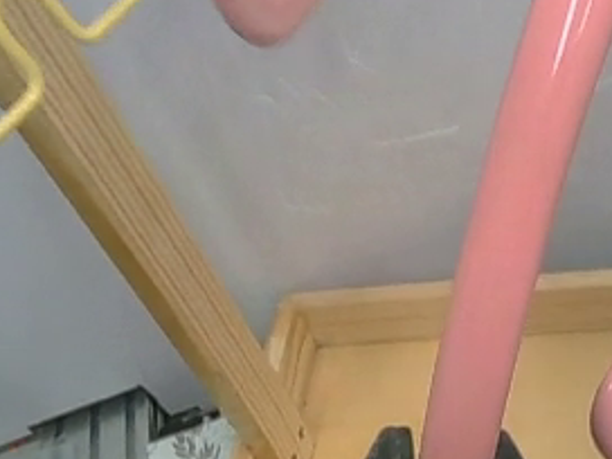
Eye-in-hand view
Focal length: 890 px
[request] Who is nearer to the camera, pixel 545,28 or pixel 41,446? Tell me briefly.
[reply] Looking at pixel 545,28 and pixel 41,446, what sits nearer the lens is pixel 545,28.
[request] I need to know: is pixel 451,406 nearer the camera than pixel 239,199 is?
[reply] Yes.
[request] whether pixel 23,376 is farther from the viewer than pixel 568,34
[reply] Yes.
[request] How much is the distance from pixel 545,28 to pixel 239,199? Answer in metres. No need to be exact. Tell me briefly.
[reply] Taking depth into account, pixel 545,28 and pixel 239,199 are 0.51 m apart.
[request] For this image, determine the depth of pixel 601,358. Answer in metres. No need to be exact. Tell me briefly.
[reply] In camera coordinates, pixel 601,358 has a depth of 0.58 m.
